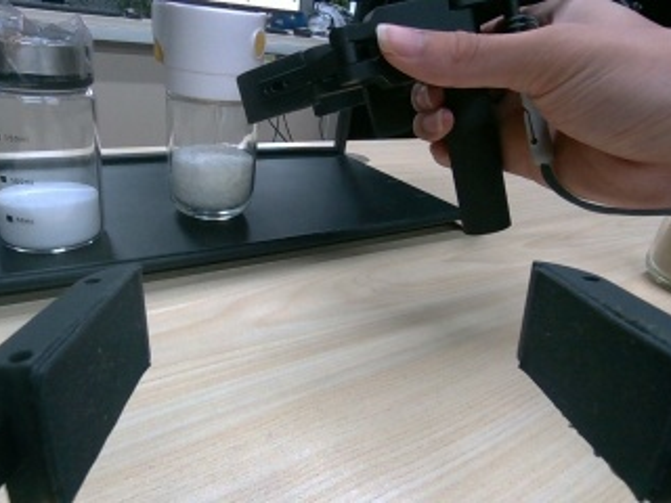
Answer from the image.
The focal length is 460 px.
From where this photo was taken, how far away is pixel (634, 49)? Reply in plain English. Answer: Somewhere near 15.7 cm.
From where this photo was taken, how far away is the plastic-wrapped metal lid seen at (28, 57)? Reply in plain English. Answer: Somewhere near 19.3 cm.
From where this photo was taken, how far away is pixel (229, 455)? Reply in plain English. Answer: Somewhere near 15.3 cm.
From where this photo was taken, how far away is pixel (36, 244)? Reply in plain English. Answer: Somewhere near 22.9 cm.
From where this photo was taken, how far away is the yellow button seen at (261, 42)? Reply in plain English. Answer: Somewhere near 26.6 cm.
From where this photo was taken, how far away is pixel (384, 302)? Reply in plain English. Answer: Somewhere near 26.2 cm.
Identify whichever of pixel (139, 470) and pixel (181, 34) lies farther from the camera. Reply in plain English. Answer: It would be pixel (181, 34).
